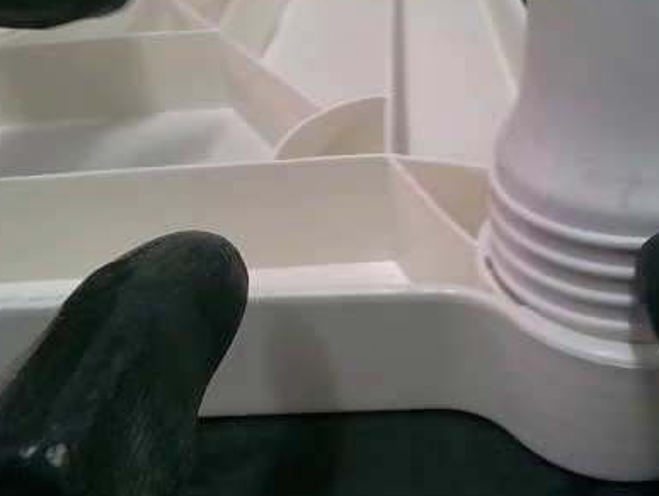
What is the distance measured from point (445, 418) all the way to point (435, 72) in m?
0.16

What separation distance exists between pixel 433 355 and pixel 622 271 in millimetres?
43

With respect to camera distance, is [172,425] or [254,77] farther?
[254,77]

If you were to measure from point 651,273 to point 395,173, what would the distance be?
6.5 centimetres

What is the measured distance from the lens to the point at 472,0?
33.5 centimetres

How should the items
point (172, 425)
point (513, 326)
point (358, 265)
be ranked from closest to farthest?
1. point (172, 425)
2. point (513, 326)
3. point (358, 265)

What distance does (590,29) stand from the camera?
0.288 feet

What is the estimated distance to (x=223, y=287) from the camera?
9.5 cm

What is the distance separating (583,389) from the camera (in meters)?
0.11

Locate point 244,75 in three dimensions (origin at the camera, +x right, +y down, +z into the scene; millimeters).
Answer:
(-31, -64, 252)

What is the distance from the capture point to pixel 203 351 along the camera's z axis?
0.281ft

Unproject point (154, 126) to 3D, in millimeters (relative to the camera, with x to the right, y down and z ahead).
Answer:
(-66, -46, 262)

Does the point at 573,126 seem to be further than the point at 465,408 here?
No

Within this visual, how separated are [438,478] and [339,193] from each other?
62 mm

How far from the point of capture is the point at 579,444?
0.396 ft

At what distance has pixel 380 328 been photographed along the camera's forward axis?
0.13m

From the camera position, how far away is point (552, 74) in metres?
0.10

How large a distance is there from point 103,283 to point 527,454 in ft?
0.30

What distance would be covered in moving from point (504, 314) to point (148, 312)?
6.7 centimetres

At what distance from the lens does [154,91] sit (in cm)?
26.8

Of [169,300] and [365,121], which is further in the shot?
[365,121]

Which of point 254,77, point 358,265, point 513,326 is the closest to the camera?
point 513,326

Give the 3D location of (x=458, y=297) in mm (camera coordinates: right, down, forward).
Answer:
(24, 9, 125)
